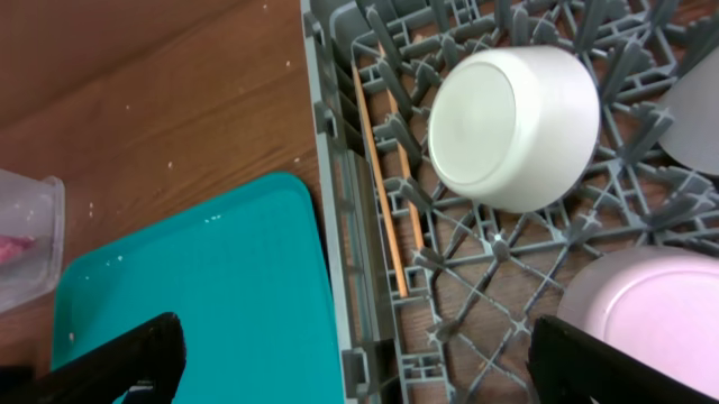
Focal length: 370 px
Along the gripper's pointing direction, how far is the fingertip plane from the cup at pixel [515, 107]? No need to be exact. The cup at pixel [515, 107] is 144mm ahead.
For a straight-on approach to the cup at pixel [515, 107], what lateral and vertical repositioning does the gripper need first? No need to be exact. Needs 92mm to the right and 33mm up to point at the cup at pixel [515, 107].
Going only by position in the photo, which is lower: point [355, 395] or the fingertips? Point [355, 395] is lower in the photo.
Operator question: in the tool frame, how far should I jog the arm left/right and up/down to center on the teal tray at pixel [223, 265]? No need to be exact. To line the gripper up with the teal tray at pixel [223, 265] in its own frame, it should move 154mm to the left and 168mm down.
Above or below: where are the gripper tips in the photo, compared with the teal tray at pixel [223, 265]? The gripper tips appear below the teal tray at pixel [223, 265] in the photo.
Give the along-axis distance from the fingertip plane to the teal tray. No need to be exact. About 274mm along the axis.
